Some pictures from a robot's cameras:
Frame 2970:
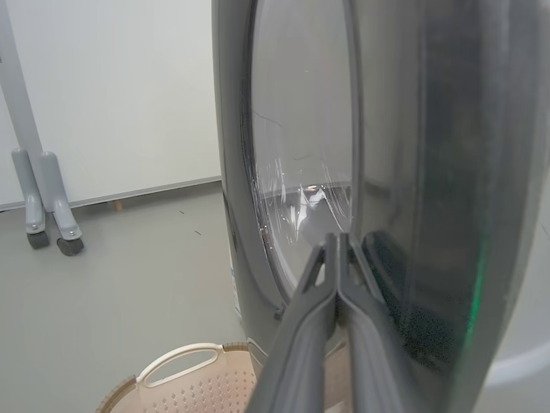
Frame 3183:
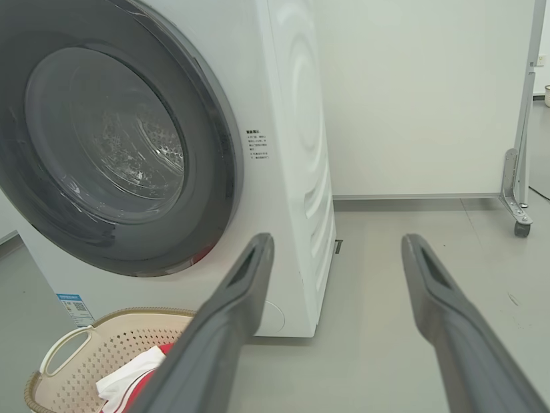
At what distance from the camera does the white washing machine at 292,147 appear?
59.3 cm
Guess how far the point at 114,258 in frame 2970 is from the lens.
99.9 cm
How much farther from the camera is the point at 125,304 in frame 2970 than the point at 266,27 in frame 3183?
31.2 cm
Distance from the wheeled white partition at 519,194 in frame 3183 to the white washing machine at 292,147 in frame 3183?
89.6 cm
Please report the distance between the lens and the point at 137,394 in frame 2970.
41.3 cm
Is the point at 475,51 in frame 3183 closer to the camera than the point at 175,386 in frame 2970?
No
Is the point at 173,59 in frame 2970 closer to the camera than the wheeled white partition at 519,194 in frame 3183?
No
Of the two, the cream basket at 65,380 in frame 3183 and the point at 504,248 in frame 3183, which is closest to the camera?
The cream basket at 65,380 in frame 3183
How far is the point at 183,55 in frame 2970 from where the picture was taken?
119.5 cm
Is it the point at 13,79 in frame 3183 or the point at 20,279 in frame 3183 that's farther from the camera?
The point at 20,279 in frame 3183
